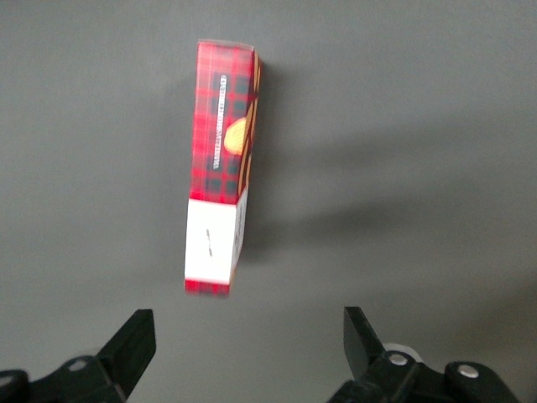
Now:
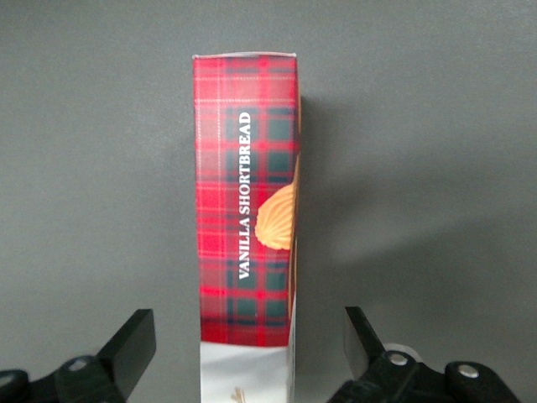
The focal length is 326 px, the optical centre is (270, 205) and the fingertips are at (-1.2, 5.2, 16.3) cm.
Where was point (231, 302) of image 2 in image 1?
[208, 179]
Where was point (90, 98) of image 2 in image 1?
[112, 42]
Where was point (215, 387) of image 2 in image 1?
[195, 224]
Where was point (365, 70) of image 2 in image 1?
[308, 49]
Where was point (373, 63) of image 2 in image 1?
[314, 45]
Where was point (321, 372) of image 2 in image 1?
[263, 249]
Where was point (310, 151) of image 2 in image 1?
[265, 100]
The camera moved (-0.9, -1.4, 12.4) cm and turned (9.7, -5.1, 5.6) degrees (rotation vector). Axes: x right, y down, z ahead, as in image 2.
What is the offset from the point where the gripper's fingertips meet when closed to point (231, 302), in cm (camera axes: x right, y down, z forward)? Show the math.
In image 1: (208, 179)
Lens distortion: small
With the camera's turn undone = (208, 179) rotated by (-9.7, 5.1, -5.6) degrees = (238, 239)
Shift in y = 239 − 302 = -63 px
Pixels from centre = 239 − 205 = 34 px
Depth = (focal length × move down − pixels from centre × move ahead) ÷ shift = (326 × (-1.4) − 34 × 12.4) ÷ (-63) = (-456.4 − 421.6) ÷ (-63) = -878 ÷ (-63) = 13.9 cm
Right of the camera = (x − centre x) × depth ÷ focal length = (231 − 270) × 13.9 ÷ 326 = -1.7 cm
Down from the camera = (y − centre y) × depth ÷ focal length = (302 − 205) × 13.9 ÷ 326 = 4.1 cm
Offset = (right, down, depth) − fingertips = (-1.7, 4.1, 13.9) − (-1.2, 5.2, 16.3) = (-0.5, -1.1, -2.4) cm
Between the fingers? maybe
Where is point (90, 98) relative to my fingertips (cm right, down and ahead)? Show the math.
In image 1: (112, 42)
Lens distortion: small
With the camera's turn undone = (112, 42) rotated by (-9.7, 5.1, -5.6) degrees = (144, 124)
Shift in x = 144 − 90 = 54 px
Pixels from centre = 144 − 270 = -126 px
Depth = (focal length × move right − pixels from centre × move ahead) ÷ shift = (326 × (-0.9) − (-126) × 12.4) ÷ 54 = (-293.4 − (-1562.4)) ÷ 54 = 1269 ÷ 54 = 23.5 cm
Right of the camera ≈ -13.1 cm
Down from the camera ≈ -7.8 cm
Offset = (right, down, depth) − fingertips = (-13.1, -7.8, 23.5) − (-1.2, 5.2, 16.3) = (-11.9, -13.0, 7.2) cm
Between the fingers? no
